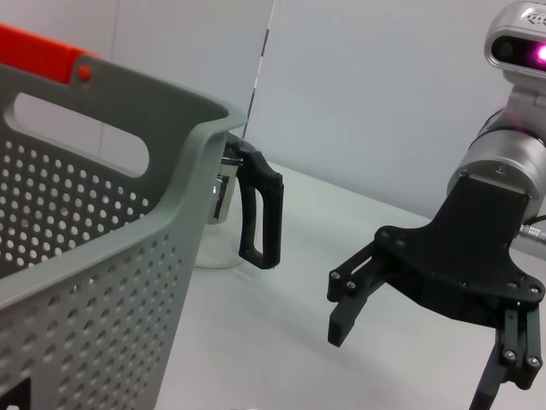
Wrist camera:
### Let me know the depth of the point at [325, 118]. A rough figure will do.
Estimated at 89 cm.

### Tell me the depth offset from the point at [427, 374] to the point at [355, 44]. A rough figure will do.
The point at [355, 44] is farther by 38 cm.

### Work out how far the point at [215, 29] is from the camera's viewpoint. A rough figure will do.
It's roughly 73 cm from the lens.

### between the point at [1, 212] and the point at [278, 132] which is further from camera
the point at [278, 132]

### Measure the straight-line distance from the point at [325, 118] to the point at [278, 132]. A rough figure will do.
Approximately 8 cm.

